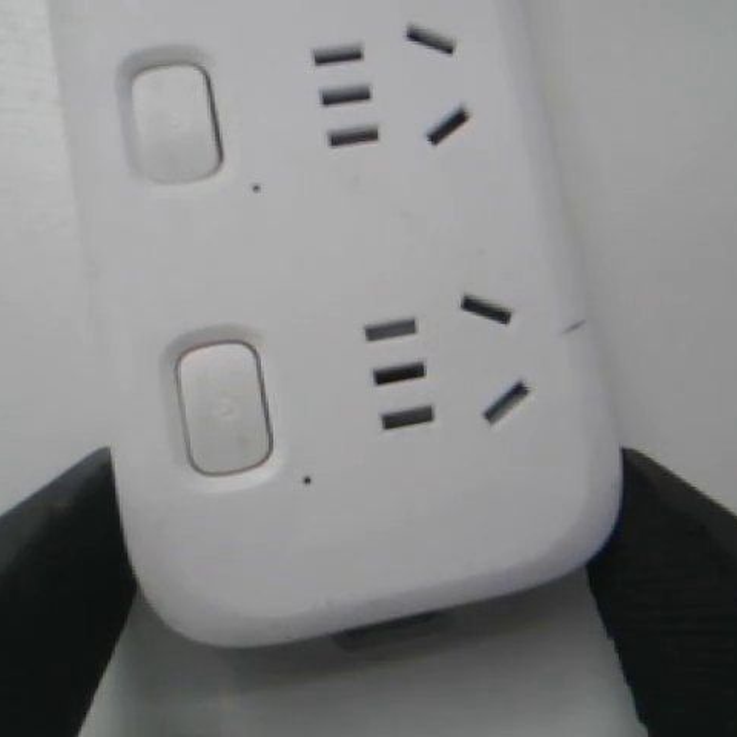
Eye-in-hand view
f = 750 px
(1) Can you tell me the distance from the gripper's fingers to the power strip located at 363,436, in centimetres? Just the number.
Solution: 2.6
